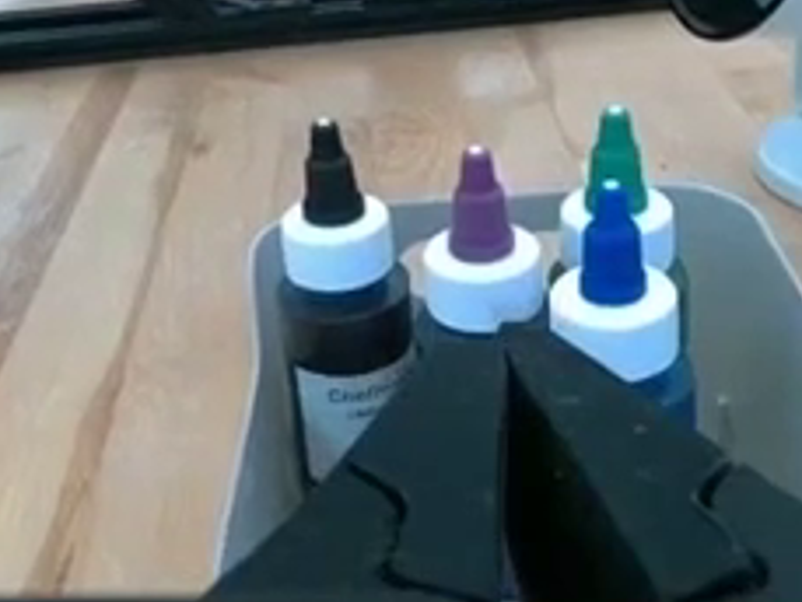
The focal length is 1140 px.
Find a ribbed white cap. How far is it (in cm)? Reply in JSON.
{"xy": [337, 257], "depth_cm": 27.7}
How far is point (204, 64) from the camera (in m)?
0.699
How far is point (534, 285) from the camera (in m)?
0.258
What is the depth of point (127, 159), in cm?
57.9
